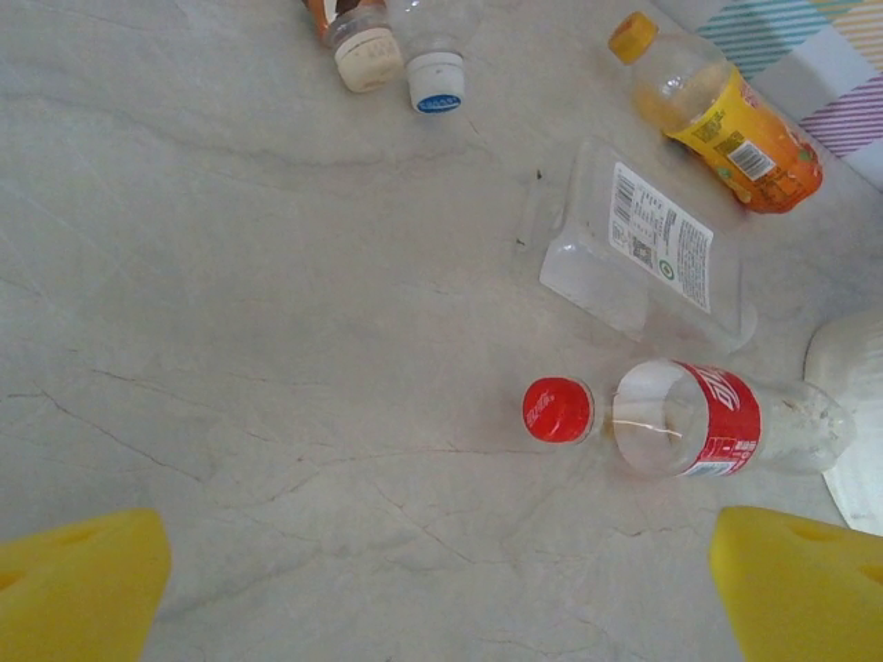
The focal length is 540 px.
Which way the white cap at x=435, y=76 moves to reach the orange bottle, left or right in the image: right.
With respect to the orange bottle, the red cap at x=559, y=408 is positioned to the left in the frame.
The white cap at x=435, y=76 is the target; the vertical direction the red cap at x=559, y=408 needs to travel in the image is up.
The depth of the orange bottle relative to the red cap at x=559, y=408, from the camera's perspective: farther.
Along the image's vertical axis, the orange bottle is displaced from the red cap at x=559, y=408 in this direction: up.
